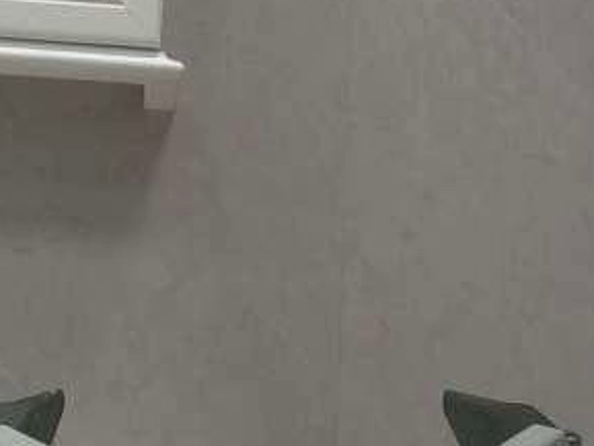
Prompt: Give me the range from the camera to point x=27, y=272. I need it in inches.
Response: 27.6 in

Prompt: What's the depth to point x=352, y=220 (inches)?
Response: 30.1 in

Prompt: Work out how far point x=270, y=305 is from the camera's viewpoint. I need it in inches.
Response: 29.2 in

